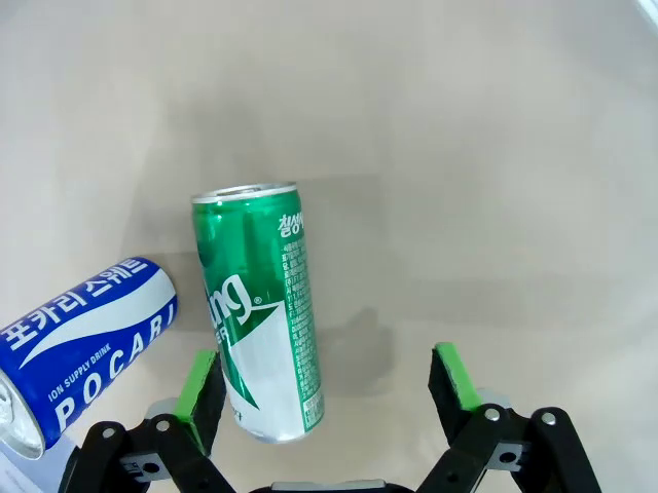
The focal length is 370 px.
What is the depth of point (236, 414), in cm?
18.3
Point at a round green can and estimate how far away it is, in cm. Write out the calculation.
Position in the image: (258, 329)
Edges: (212, 321), (312, 307)
Span in the image = √((312 - 212)² + (321 - 307)²) = 101 px
True span ≈ 4.8 cm
Depth = focal length × true span / span in the image = 370 × 4.8 / 101 = 17.6 cm
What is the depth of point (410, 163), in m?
0.18
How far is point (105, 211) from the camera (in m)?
0.21
